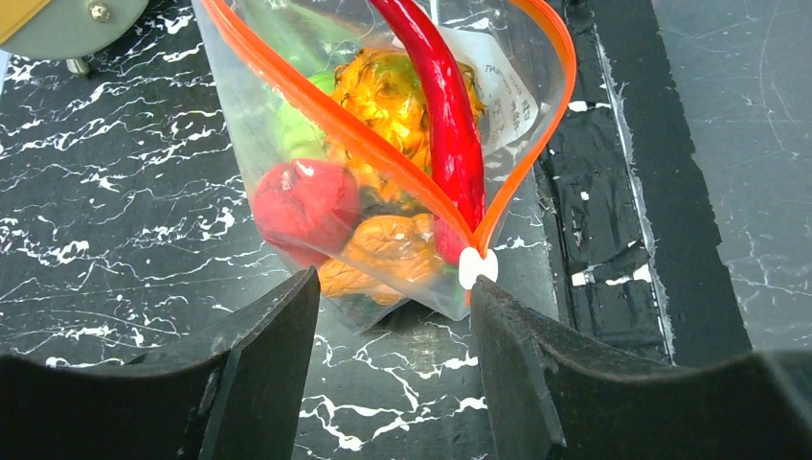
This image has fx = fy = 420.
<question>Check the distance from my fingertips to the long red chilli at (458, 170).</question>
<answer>about 6.7 cm</answer>
